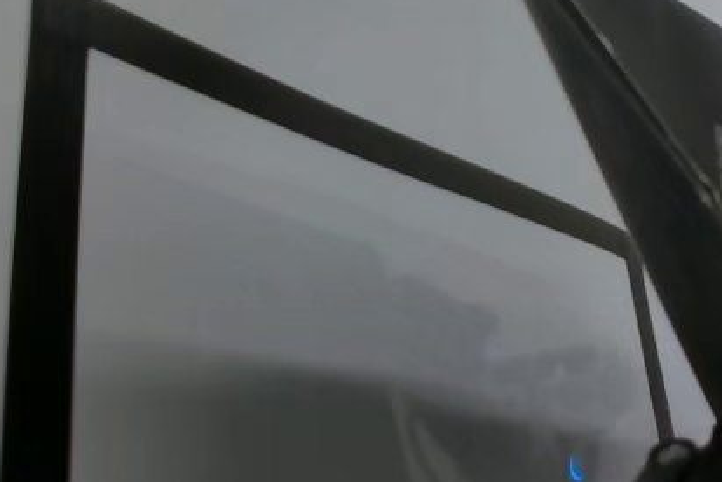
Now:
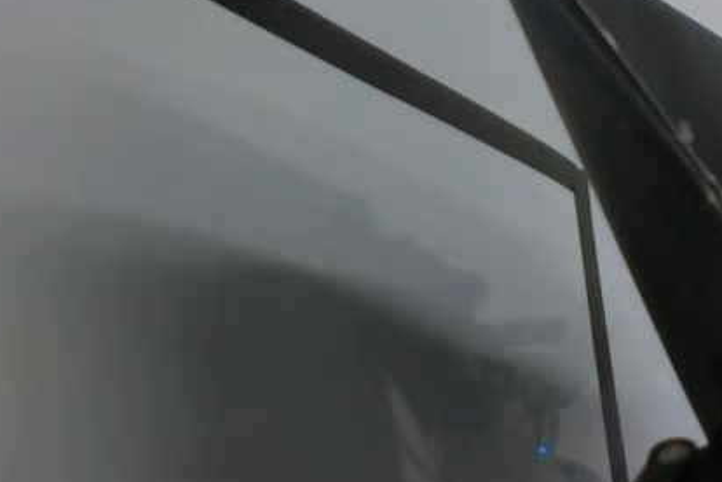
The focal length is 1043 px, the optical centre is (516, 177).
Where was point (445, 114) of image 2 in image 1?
[490, 197]
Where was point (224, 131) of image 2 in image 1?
[283, 240]
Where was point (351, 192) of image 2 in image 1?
[403, 283]
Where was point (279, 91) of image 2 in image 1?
[332, 196]
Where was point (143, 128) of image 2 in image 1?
[211, 246]
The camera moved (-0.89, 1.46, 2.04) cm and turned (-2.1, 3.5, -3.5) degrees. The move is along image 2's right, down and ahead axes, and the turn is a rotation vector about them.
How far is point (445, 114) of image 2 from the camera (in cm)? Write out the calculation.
Same point in image 1: (490, 197)
Lens distortion: small
Corrected for the turn = (490, 197) rotated by (2.1, -3.5, 3.5) degrees = (426, 155)
Parallax in y = 155 − 114 = 41 px
Pixels from centre = 155 − 177 = -22 px
Depth = (focal length × move down − pixels from centre × move ahead) / parallax = (1043 × 1.46 − (-22) × 2.04) / 41 = (1522.78 − (-44.88)) / 41 = 1567.66 / 41 = 38.2 cm
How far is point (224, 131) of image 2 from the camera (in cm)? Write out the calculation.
Same point in image 1: (283, 240)
Lens distortion: small
Corrected for the turn = (283, 240) rotated by (2.1, -3.5, 3.5) degrees = (213, 186)
Parallax in y = 186 − 131 = 55 px
Pixels from centre = 186 − 177 = 9 px
Depth = (focal length × move down − pixels from centre × move ahead) / parallax = (1043 × 1.46 − 9 × 2.04) / 55 = (1522.78 − 18.36) / 55 = 1504.42 / 55 = 27.4 cm
